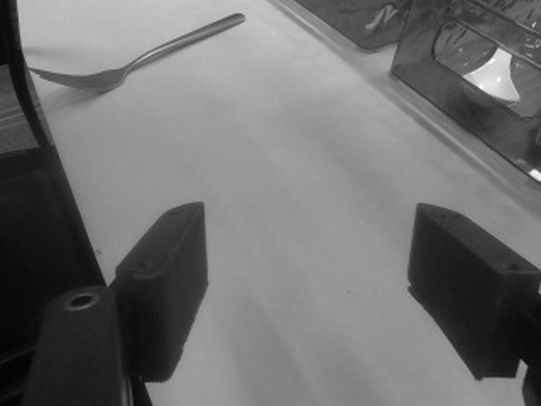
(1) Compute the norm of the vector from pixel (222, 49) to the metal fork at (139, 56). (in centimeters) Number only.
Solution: 6.7
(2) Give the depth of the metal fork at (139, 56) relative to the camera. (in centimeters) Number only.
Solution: 29.6
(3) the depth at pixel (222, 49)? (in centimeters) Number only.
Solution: 30.9
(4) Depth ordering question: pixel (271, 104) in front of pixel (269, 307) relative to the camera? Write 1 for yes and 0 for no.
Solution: 0
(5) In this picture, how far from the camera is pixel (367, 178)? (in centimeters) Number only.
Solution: 23.0
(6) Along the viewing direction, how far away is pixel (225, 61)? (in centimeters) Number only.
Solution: 29.9
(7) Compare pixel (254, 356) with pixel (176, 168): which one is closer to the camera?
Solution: pixel (254, 356)
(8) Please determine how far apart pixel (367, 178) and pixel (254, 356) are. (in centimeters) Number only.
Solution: 12.7
